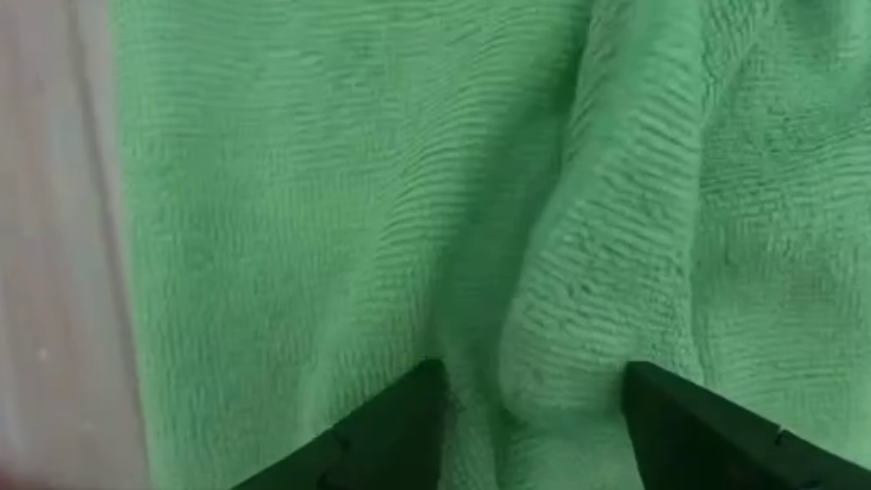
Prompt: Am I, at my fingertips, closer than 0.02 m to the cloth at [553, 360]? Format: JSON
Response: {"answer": true}

